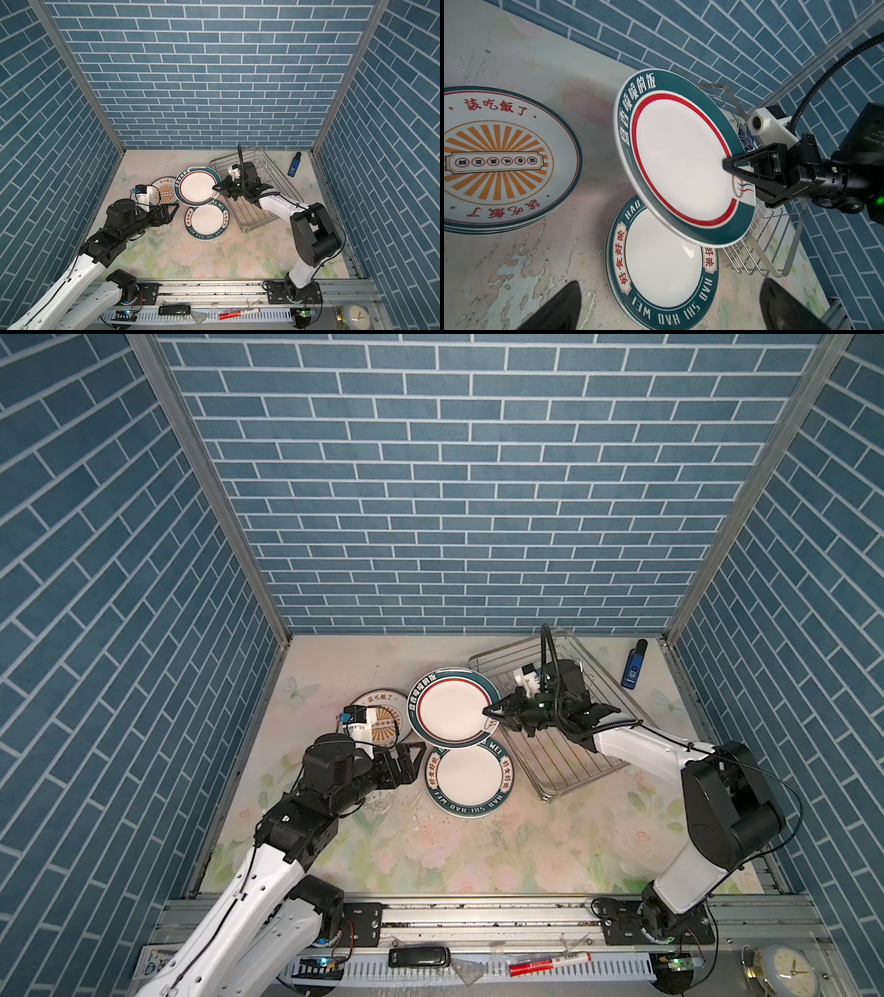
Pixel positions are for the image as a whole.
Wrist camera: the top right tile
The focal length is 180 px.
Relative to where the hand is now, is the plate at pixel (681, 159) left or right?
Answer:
Right.
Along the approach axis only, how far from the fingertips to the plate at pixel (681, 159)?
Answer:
14.0cm.
